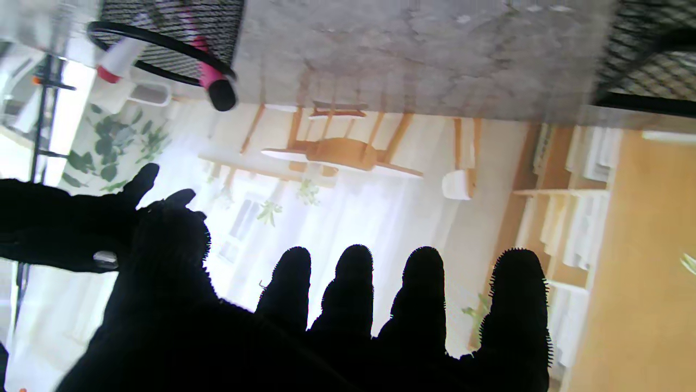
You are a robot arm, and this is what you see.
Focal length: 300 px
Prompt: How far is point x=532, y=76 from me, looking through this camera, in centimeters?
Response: approximately 30.4 cm

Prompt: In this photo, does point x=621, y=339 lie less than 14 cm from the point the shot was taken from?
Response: nope

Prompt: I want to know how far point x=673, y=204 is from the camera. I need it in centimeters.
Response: approximately 34.5 cm

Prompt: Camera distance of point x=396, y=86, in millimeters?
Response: approximately 423 mm

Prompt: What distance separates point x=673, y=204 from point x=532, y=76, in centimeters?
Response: approximately 24.2 cm

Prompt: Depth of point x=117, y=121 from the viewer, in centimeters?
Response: approximately 101.0 cm

